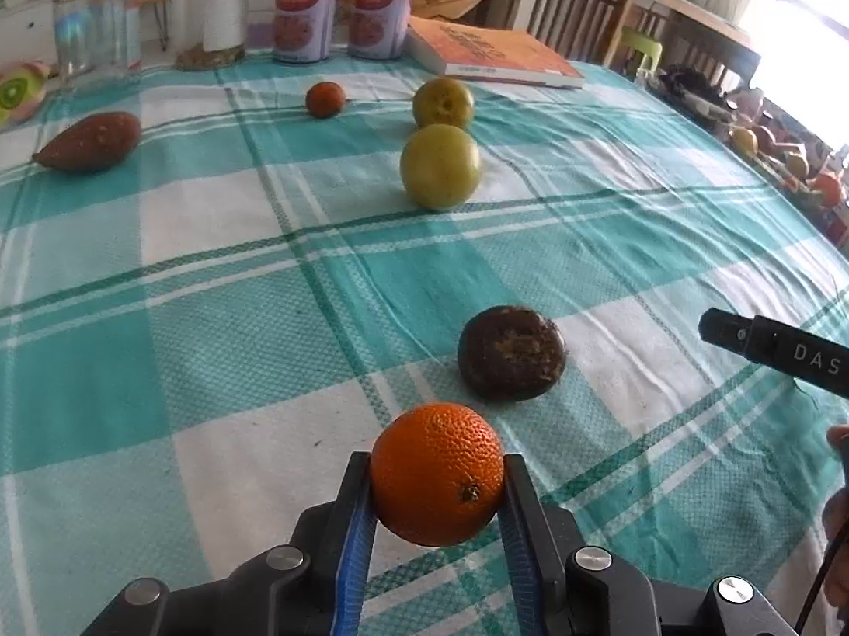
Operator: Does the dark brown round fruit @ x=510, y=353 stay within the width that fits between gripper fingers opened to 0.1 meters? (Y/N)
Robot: Y
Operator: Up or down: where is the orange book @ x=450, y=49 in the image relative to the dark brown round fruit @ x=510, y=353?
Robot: up
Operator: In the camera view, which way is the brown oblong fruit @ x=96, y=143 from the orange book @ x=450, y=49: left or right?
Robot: left
